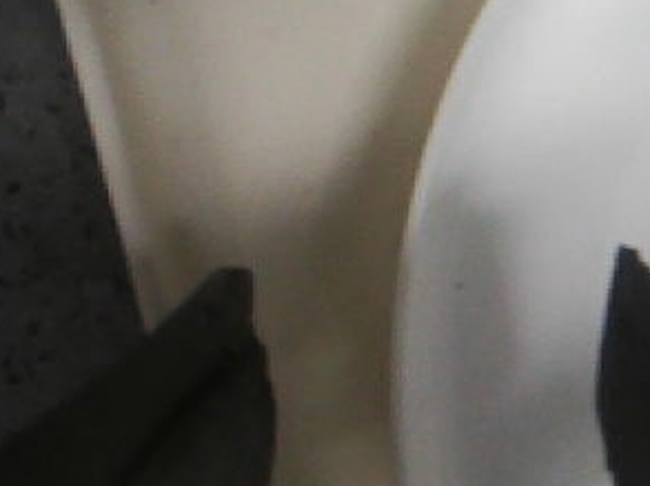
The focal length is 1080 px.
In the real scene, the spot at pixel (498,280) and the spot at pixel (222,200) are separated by 3.9 cm, point to point.
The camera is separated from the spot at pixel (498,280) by 15.1 cm.
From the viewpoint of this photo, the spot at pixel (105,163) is 13.7 cm away.
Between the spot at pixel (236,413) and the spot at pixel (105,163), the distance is 4.0 cm.
